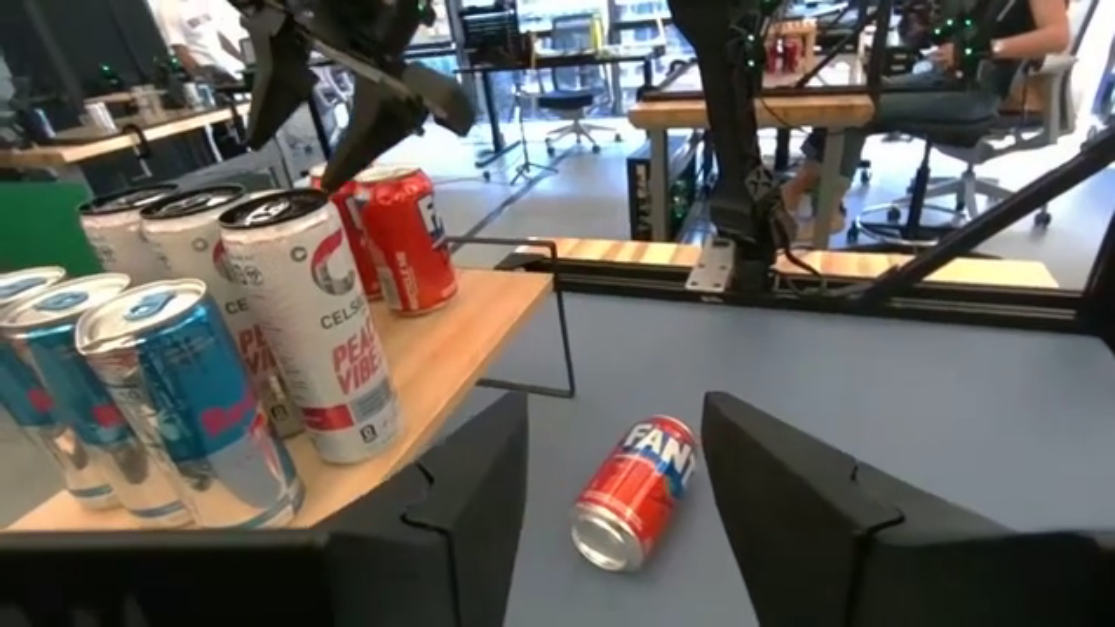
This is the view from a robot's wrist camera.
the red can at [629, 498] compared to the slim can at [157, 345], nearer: the slim can
